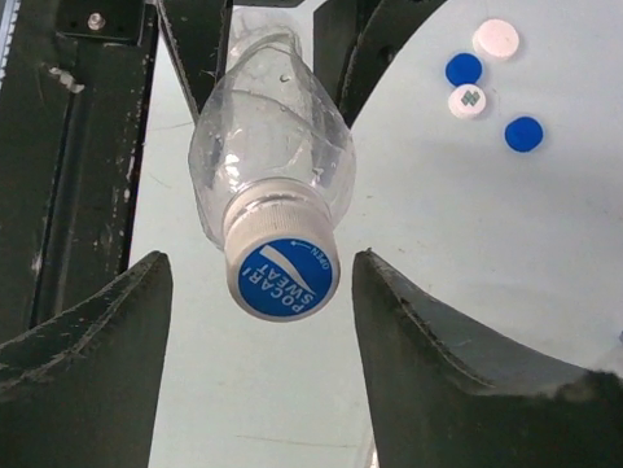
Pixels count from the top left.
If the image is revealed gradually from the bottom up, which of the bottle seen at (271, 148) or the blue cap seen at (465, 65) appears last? the blue cap
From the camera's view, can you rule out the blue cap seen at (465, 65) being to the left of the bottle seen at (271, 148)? yes
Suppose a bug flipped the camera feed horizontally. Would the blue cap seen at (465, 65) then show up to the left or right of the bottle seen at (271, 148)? left
